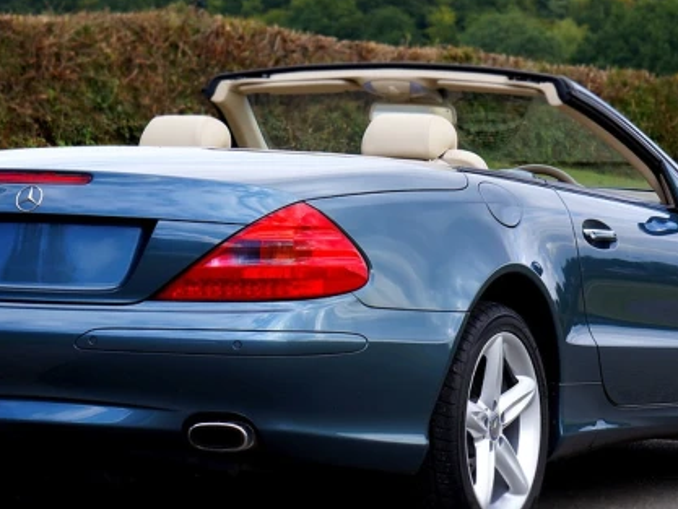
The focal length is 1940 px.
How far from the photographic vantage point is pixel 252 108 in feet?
23.4

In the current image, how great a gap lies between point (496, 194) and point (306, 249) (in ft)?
2.83

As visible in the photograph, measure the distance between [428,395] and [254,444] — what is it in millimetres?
497

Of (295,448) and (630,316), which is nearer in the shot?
(295,448)

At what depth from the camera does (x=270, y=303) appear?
16.3 ft

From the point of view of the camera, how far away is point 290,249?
5.03 metres

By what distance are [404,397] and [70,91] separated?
1480 cm

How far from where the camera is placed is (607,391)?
622cm

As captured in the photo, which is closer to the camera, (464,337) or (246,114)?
(464,337)

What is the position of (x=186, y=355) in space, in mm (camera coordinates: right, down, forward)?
(-389, 256, 4924)

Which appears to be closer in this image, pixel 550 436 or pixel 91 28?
pixel 550 436

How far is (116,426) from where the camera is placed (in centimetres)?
501

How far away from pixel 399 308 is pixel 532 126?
1575 mm

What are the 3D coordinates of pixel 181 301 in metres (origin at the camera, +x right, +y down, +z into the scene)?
(-0.41, 0.12, 5.00)

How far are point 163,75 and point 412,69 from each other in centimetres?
1407

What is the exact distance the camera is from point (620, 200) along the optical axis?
6512 mm

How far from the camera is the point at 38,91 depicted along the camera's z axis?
63.0 ft

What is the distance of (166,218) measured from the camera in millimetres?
5066

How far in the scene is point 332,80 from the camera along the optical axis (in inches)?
269

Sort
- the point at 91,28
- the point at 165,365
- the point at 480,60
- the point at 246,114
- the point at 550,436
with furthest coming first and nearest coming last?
the point at 480,60 > the point at 91,28 > the point at 246,114 > the point at 550,436 > the point at 165,365

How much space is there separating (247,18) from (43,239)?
17.6 metres

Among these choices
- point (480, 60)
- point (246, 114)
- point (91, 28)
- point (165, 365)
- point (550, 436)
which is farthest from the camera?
point (480, 60)

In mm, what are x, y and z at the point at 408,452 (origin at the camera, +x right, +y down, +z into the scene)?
(186, 529, 5164)
